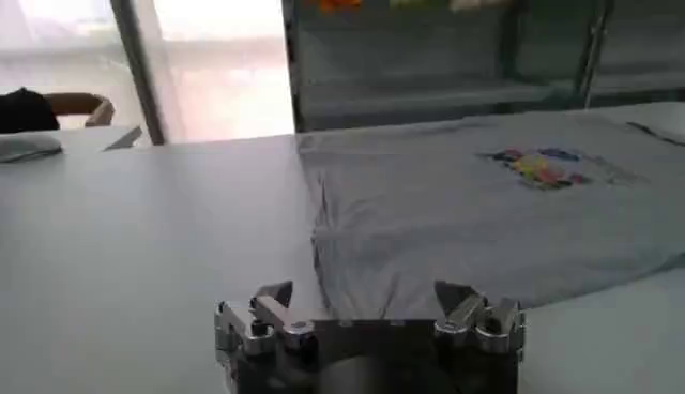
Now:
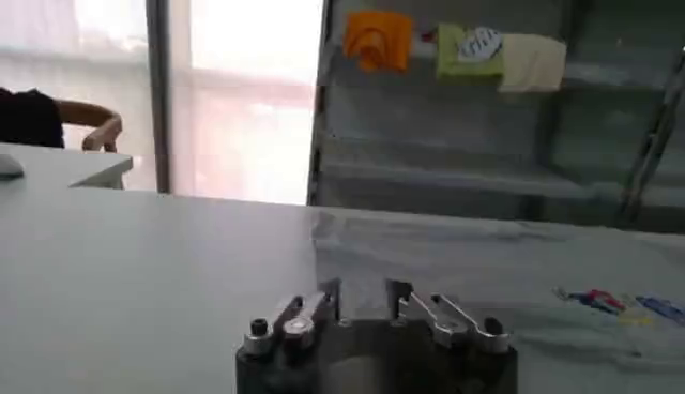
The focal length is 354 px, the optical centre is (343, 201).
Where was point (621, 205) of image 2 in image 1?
[574, 97]
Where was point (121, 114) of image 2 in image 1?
[108, 97]
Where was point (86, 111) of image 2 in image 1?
[75, 100]
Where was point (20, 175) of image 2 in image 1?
[59, 149]
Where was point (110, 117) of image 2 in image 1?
[100, 102]
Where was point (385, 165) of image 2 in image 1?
[359, 99]
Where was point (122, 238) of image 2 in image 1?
[159, 172]
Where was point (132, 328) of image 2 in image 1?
[188, 210]
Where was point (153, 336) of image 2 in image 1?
[204, 212]
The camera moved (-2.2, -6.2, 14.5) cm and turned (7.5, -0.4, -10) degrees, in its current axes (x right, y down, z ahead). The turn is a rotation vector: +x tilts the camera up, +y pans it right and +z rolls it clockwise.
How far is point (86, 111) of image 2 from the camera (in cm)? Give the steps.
In image 1: (75, 100)
Lens distortion: small
Corrected for the turn = (75, 100) rotated by (-7.5, 0.4, 10) degrees = (105, 106)
Shift in x = 105 - 86 = 19 px
Pixels from centre = 105 - 343 = -238 px
Depth = (focal length * move right - pixels from centre * move ahead) / shift = (354 * (-2.2) - (-238) * 14.5) / 19 = (-778.8 - (-3451)) / 19 = 2672.2 / 19 = 140.6 cm
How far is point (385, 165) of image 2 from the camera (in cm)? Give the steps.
In image 1: (359, 99)
Lens distortion: small
Corrected for the turn = (359, 99) rotated by (-7.5, 0.4, 10) degrees = (374, 152)
Shift in y = 152 - 165 = -13 px
Pixels from centre = 152 - 201 = -49 px
Depth = (focal length * move down - pixels from centre * move ahead) / shift = (354 * (-6.2) - (-49) * 14.5) / (-13) = (-2194.8 - (-710.5)) / (-13) = -1484.3 / (-13) = 114.2 cm
